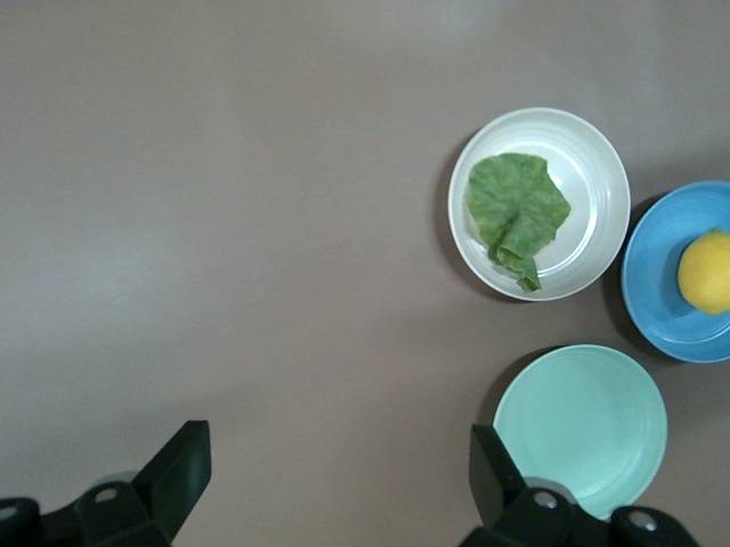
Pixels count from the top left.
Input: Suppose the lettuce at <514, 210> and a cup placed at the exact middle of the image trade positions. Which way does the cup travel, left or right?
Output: Right
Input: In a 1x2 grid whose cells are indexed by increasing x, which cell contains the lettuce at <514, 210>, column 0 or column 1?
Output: Column 1
